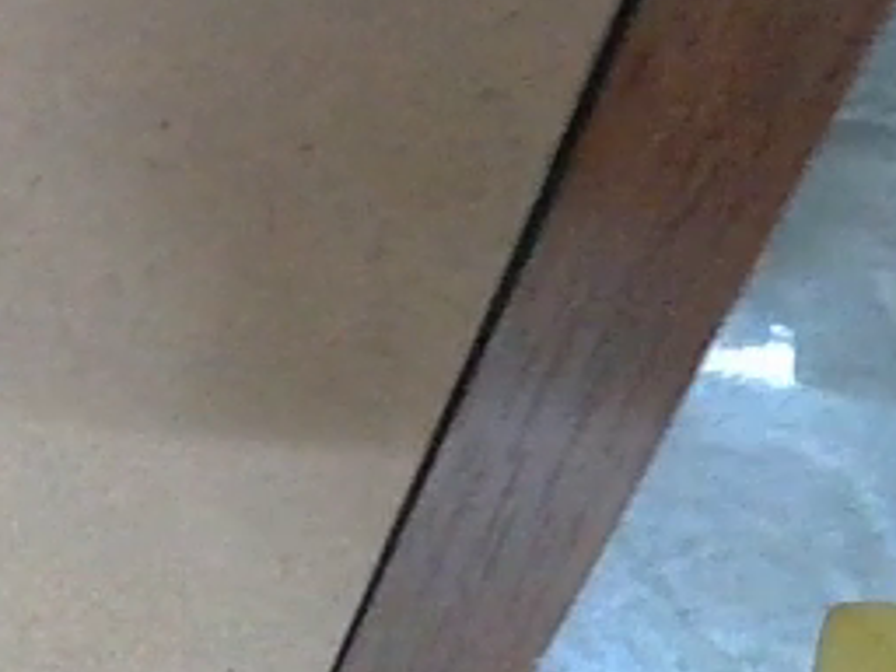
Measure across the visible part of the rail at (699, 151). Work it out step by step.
Physical size ~ 1.8 cm
Edge pixels: (585, 91), (789, 198)
Size in the image = sqrt((789 - 585)**2 + (198 - 91)**2) = 230 px
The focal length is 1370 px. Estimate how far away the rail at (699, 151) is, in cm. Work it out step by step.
Depth = focal length * physical size / size in the image = 1370 * 1.8 / 230 = 10.7 cm
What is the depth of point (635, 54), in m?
0.106
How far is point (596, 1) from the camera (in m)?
0.105
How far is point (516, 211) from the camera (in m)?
0.114
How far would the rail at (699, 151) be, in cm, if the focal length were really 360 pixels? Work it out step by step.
Depth = focal length * physical size / size in the image = 360 * 1.8 / 230 = 2.8 cm
